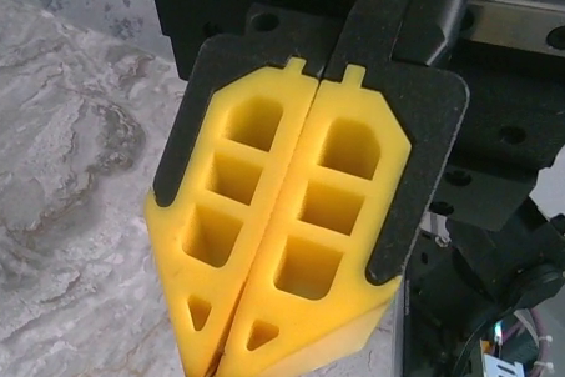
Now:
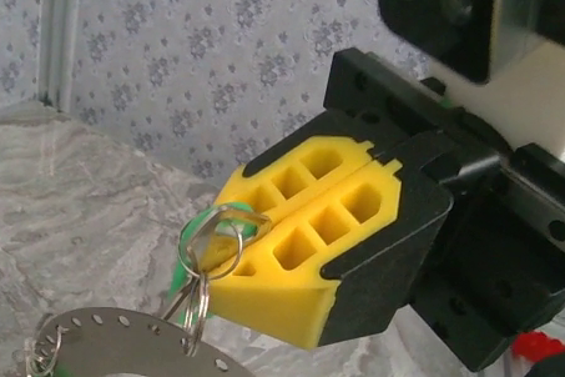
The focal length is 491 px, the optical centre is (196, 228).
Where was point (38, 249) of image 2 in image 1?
out of view
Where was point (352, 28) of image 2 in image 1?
out of view
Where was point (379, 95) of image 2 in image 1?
moved
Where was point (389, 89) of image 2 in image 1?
moved
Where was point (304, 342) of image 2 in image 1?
moved
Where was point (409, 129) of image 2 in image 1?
moved
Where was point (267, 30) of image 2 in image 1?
out of view
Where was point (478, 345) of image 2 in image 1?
moved
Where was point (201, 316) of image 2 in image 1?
moved
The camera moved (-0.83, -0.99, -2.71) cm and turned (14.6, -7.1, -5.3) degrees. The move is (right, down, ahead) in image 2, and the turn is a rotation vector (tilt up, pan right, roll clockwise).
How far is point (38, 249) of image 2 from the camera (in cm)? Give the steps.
Match in image 1: out of view, so can't triangulate
Estimated depth ~ 52.2 cm
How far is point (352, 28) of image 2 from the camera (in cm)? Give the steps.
Match in image 1: out of view, so can't triangulate
Estimated depth ~ 61.8 cm
